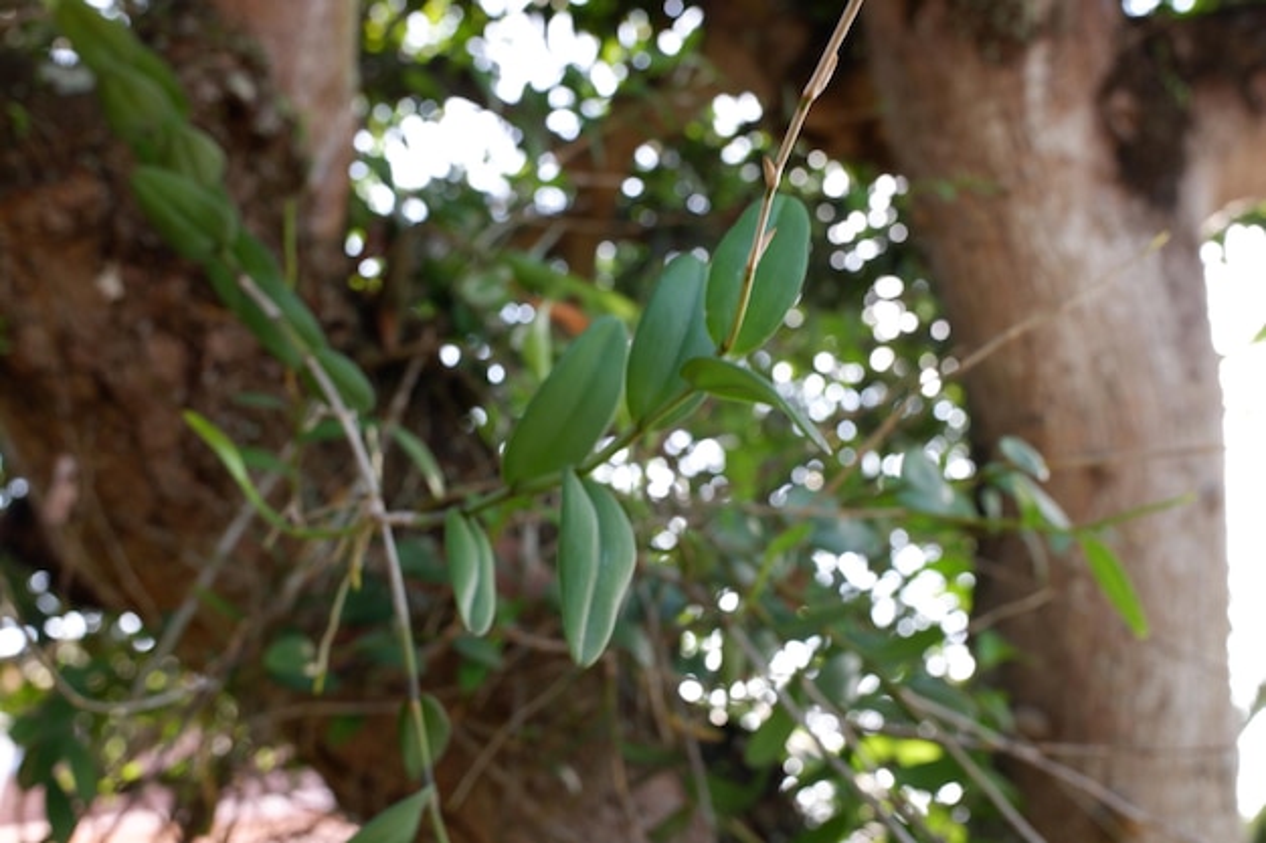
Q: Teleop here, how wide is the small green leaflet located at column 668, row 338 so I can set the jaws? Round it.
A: 2 centimetres
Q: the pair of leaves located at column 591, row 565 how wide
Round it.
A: 2 centimetres
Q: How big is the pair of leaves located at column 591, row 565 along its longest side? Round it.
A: 5 centimetres
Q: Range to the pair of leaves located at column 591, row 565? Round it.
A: 54 centimetres
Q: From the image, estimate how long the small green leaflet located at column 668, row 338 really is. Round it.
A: 5 centimetres
